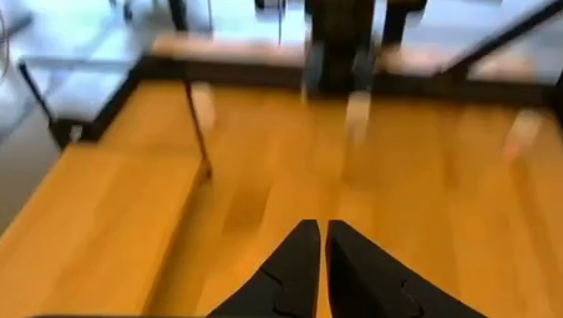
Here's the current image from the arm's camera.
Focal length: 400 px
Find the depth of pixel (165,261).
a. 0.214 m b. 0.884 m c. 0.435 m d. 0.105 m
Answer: c. 0.435 m
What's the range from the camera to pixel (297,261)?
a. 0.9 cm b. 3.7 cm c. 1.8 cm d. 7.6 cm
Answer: d. 7.6 cm
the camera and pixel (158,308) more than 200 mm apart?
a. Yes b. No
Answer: a. Yes
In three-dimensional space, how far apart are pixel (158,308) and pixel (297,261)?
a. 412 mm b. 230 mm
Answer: a. 412 mm
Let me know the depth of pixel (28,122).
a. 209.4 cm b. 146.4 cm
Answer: a. 209.4 cm
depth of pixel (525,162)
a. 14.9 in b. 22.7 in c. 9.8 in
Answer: b. 22.7 in
